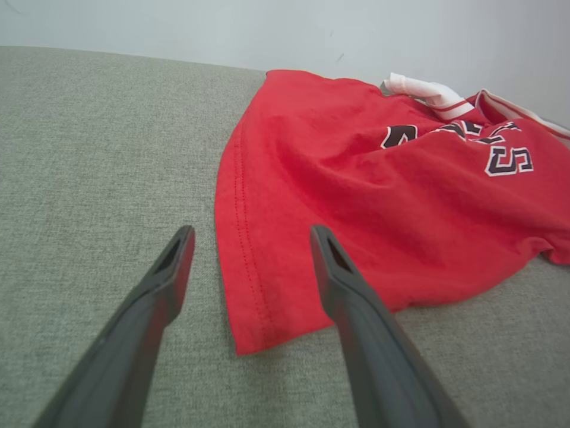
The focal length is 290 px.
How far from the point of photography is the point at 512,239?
20.6cm

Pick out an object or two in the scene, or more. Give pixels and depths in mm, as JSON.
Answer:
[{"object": "garment", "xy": [391, 190], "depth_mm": 186}]

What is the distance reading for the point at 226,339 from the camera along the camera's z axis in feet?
0.404

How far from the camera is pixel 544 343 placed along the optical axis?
0.170 metres

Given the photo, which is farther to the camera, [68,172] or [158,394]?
[68,172]

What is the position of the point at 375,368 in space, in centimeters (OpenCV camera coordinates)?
(2.0, 3.3, 6.2)

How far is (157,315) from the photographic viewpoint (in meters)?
0.070

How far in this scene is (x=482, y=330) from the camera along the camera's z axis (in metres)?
0.165

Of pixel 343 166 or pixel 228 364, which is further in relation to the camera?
pixel 343 166

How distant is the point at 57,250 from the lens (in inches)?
4.86

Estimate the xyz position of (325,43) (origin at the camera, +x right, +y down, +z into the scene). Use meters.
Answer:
(0.073, -0.316, 0.549)

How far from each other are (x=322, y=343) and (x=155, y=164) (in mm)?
144

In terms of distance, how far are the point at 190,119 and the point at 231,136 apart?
0.133 ft

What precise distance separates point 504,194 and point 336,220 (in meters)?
0.117

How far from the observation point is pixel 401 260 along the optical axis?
18.0 centimetres

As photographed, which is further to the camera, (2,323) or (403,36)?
(403,36)

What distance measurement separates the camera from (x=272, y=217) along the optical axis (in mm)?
169

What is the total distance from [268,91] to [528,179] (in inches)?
8.91
